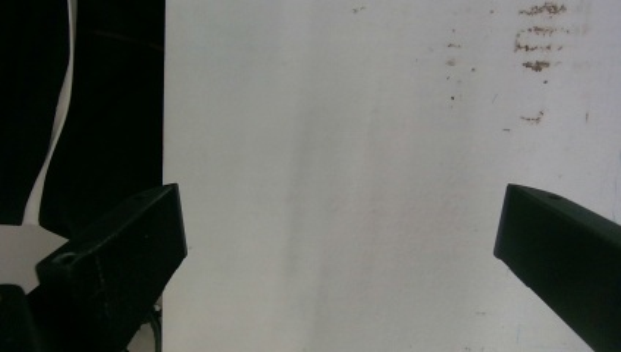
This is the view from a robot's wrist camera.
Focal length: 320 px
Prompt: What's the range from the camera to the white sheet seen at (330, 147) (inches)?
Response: 8.3

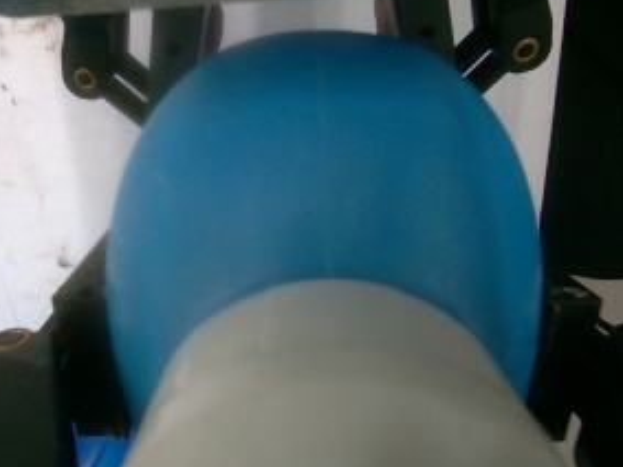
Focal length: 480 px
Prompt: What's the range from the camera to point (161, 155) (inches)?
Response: 3.1

